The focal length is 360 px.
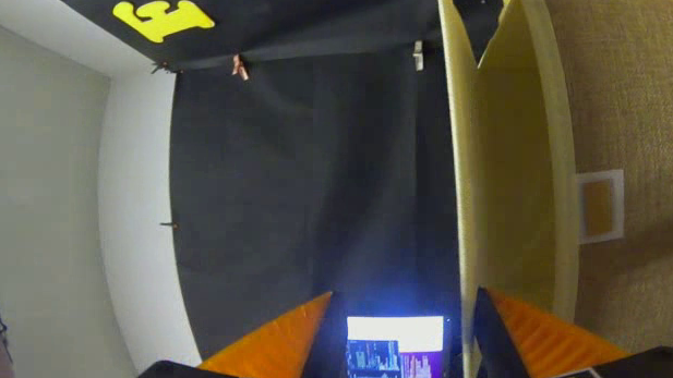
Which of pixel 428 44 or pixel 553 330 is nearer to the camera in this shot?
pixel 553 330

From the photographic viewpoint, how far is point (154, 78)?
4.853 feet

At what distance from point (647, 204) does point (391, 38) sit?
1.139m

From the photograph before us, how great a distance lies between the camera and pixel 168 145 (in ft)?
4.712

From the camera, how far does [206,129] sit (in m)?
1.335

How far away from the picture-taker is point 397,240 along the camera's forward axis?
1124 millimetres

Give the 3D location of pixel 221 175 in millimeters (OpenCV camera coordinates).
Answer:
(-435, -46, 1306)

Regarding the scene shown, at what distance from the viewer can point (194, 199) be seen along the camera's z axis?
135.8cm

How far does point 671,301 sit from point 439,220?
966 millimetres

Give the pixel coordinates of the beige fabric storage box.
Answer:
(662, 157)

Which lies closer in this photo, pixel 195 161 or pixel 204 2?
pixel 204 2

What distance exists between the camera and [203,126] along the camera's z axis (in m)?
1.342

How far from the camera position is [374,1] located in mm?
956

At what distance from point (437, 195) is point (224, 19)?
0.996 m

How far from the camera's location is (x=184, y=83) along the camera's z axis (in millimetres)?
1392

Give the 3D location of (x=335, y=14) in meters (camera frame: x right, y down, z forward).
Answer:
(-0.027, -0.646, 1.041)

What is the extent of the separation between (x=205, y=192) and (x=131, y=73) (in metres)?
0.891

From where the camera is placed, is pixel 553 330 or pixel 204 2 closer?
pixel 553 330

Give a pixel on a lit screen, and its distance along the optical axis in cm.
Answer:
[395, 364], 94.8 cm
